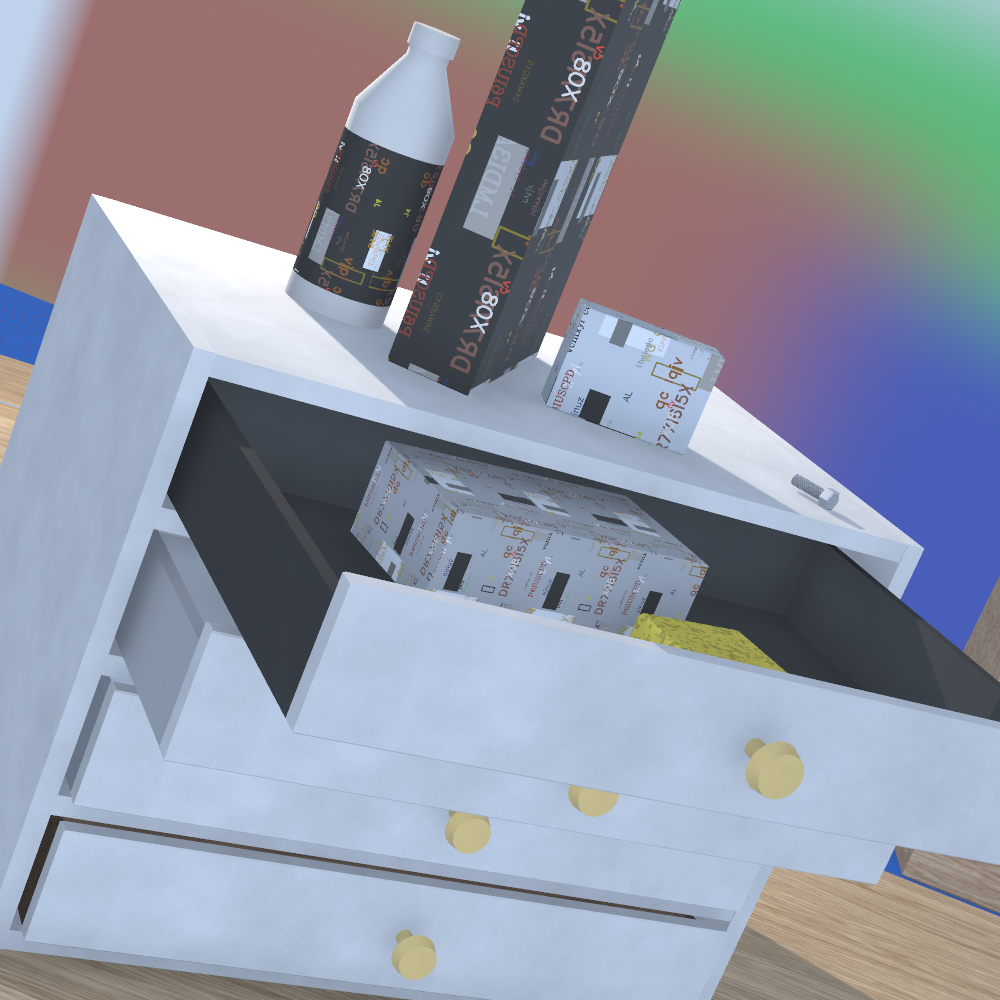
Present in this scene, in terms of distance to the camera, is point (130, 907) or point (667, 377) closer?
point (130, 907)

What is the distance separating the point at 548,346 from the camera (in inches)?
55.54

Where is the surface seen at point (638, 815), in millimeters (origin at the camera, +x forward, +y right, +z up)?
(1109, 77, -176)

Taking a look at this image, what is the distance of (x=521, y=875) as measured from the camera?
123.2 centimetres

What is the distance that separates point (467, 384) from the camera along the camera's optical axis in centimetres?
116.8

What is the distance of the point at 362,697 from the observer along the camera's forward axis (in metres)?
0.860

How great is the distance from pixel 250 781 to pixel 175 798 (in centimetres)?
4.3

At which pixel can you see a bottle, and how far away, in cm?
[379, 186], 120.3 cm

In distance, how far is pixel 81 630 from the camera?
1.096 meters

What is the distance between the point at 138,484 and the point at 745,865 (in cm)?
48.7

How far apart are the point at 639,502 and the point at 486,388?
12.5cm

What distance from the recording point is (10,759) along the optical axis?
45.76 inches

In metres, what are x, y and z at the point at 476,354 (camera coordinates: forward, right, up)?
(1.163, -0.014, 0.085)

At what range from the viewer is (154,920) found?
1150mm

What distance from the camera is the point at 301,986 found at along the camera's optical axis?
1220 millimetres

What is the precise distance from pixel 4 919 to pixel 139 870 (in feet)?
0.264

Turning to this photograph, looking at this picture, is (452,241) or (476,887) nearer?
(452,241)

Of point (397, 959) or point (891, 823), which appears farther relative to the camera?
point (397, 959)
